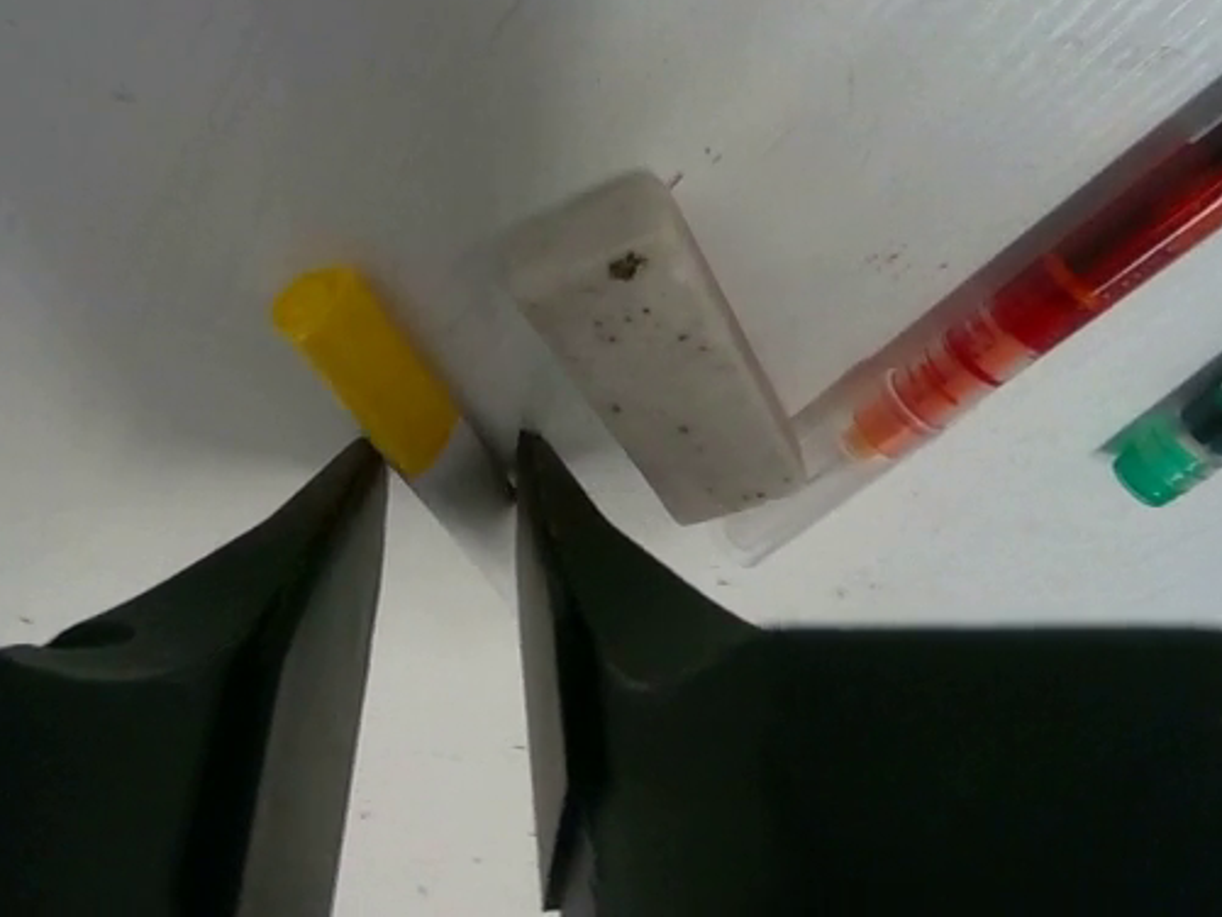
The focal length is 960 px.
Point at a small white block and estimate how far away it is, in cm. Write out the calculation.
Position in the image: (611, 276)
Edges: (583, 396), (732, 318)
Apparent size = √((732 − 583)² + (396 − 318)²) = 168 px
Real size ≈ 2.1 cm
Depth = focal length × real size / apparent size = 960 × 2.1 / 168 = 12.0 cm
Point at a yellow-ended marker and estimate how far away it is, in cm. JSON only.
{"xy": [328, 313], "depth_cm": 11.9}
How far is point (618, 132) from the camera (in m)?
0.108
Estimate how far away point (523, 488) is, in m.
0.128
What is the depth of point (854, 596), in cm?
17.9
